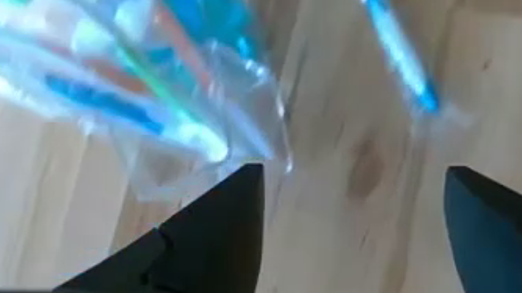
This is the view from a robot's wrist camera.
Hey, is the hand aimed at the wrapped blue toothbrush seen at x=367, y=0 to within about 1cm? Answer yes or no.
No.
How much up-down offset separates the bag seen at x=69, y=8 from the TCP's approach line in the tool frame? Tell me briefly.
Estimate: 2.4cm up.
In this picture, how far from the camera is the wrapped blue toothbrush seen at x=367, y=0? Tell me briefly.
About 29.5cm.
